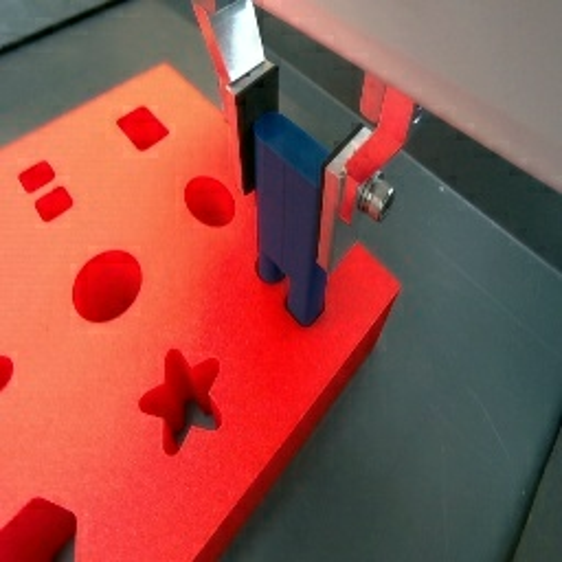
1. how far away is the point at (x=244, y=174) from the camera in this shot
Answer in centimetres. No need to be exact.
15cm
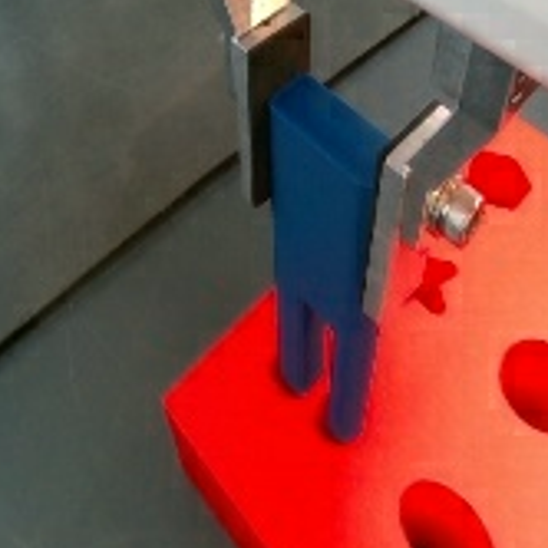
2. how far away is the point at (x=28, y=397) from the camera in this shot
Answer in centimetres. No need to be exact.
27cm
